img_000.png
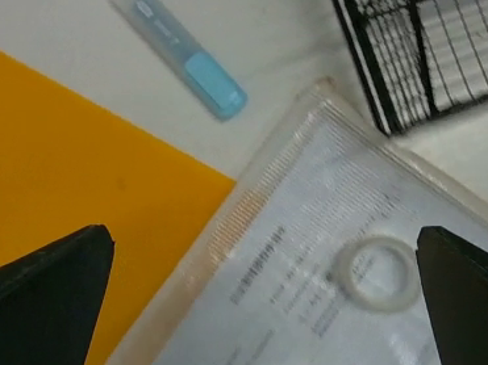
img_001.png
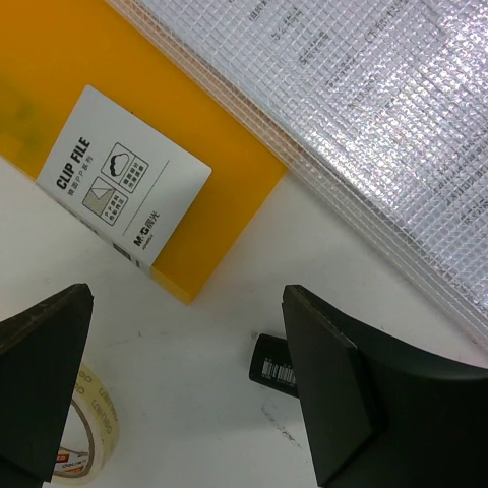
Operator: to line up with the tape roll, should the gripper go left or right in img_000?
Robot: right
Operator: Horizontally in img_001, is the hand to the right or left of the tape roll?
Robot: right
